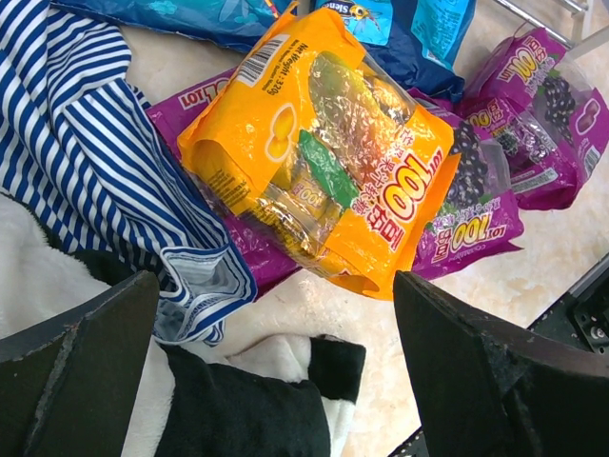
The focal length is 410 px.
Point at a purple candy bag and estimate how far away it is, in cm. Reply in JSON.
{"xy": [533, 102], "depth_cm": 39.0}
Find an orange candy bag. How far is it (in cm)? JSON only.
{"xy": [314, 147], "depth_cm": 25.6}
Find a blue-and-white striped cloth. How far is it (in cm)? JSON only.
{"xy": [3, 69], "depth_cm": 26.6}
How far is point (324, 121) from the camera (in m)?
0.258
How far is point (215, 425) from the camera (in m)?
0.198
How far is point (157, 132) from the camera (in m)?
0.285
